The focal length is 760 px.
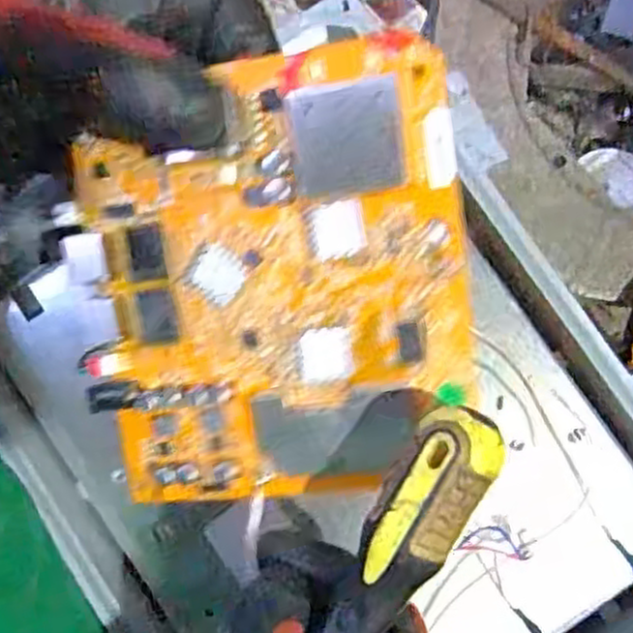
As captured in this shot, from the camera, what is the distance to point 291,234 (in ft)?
0.78

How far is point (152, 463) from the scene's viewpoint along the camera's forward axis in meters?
0.26

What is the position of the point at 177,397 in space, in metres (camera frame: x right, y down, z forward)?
(-0.044, 0.026, 0.249)

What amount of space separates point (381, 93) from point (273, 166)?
3.9 cm

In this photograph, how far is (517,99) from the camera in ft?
1.88

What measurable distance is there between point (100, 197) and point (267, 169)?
0.186 feet

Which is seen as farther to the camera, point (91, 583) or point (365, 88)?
point (91, 583)

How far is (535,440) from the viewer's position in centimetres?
30.3

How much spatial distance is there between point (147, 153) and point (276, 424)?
9.3cm

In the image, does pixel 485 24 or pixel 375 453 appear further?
pixel 485 24

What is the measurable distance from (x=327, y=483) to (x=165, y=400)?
0.192 ft

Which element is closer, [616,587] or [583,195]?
[616,587]

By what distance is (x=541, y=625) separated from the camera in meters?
0.29

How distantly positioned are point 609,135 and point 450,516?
34.43 inches

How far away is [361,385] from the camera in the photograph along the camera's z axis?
0.23 meters

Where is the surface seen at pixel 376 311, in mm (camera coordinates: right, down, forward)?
(18, -1, 230)

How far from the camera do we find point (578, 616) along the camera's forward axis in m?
0.29

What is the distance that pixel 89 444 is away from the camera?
1.068 feet

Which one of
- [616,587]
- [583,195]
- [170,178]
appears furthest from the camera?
[583,195]

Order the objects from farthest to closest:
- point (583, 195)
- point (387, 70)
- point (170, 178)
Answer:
point (583, 195)
point (170, 178)
point (387, 70)

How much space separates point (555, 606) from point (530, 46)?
1.409 ft

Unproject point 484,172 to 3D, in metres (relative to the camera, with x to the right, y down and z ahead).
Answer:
(0.067, -0.057, 0.301)

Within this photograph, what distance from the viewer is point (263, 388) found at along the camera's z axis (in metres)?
0.24
